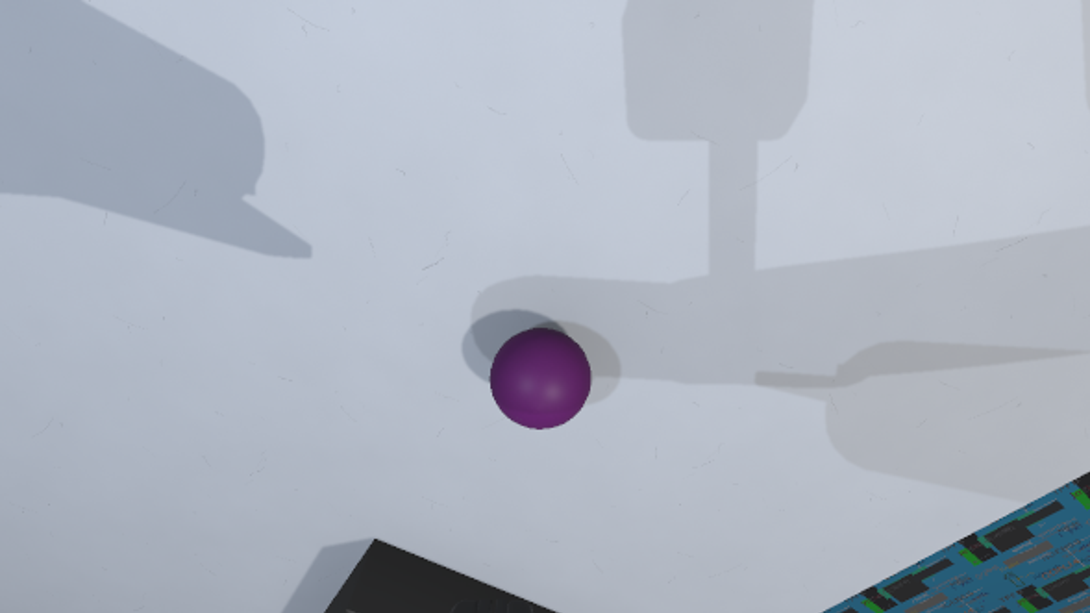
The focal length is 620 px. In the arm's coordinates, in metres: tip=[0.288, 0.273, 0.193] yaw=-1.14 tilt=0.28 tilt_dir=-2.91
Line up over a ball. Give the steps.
Ball: at (541, 378)
Spot straight below the gripper: (556, 258)
Gap right in the picture ≈ -0.001 m
Gap up in the picture ≈ -0.034 m
Picture right, in the arm's axes = (cos(yaw), sin(yaw)) = (cos(-1.14), sin(-1.14)) = (0.418, -0.909)
Picture up, in the arm's axes = (-sin(yaw), cos(yaw)) = (0.909, 0.418)
Move = gap right × picture right + gap up × picture up = -0.001 × (0.418, -0.909) + (-0.034) × (0.909, 0.418) = (-0.031, -0.013) m
Target = tip + move = (0.288, 0.273) + (-0.031, -0.013) = (0.257, 0.260) m
Distance to move = √((-0.031)² + (-0.013)²) = 0.034 m
Lined up before moving (within 0.02 m)? 0.034 ≥ 0.02, so no
